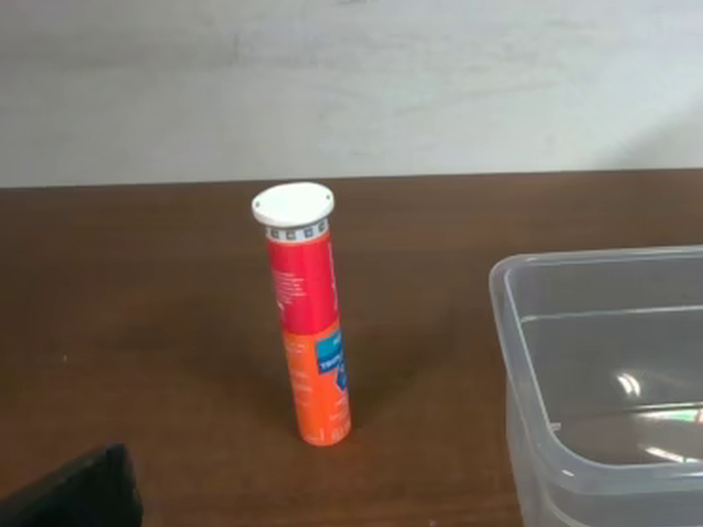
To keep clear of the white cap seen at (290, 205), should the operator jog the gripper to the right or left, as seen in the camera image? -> Right.
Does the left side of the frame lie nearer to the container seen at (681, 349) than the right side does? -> No.
